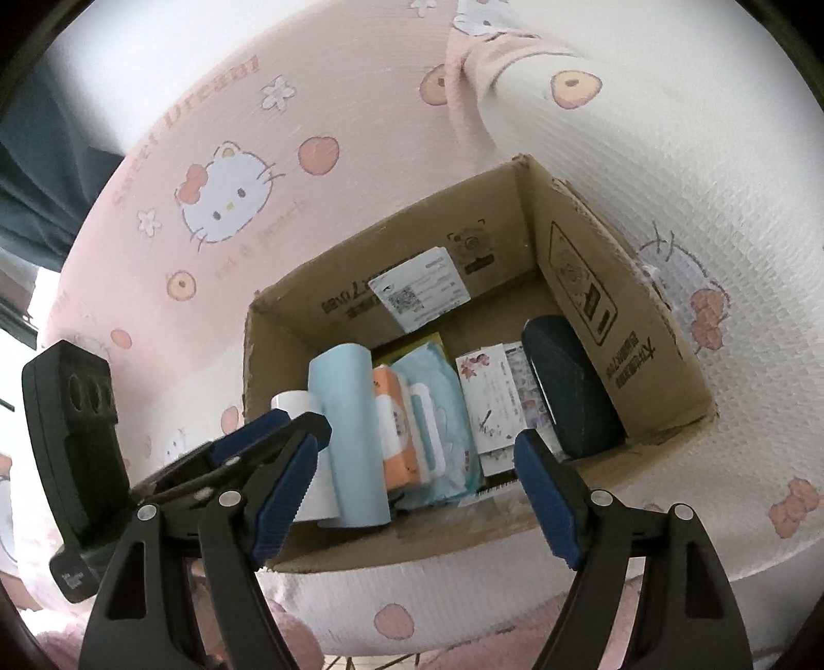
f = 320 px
Prompt: Suppose a laser rangefinder on the camera measures both. Which reflection returns sooner, the bedcover at (227, 191) or the light-blue roll at (345, 407)?
1) the bedcover
2) the light-blue roll
Response: 2

Prompt: Which direction, right or left, should a viewer glance to move from the white shipping label at (420, 294) over to the bedcover at (227, 191) in this picture?
1) right
2) left
Response: 2

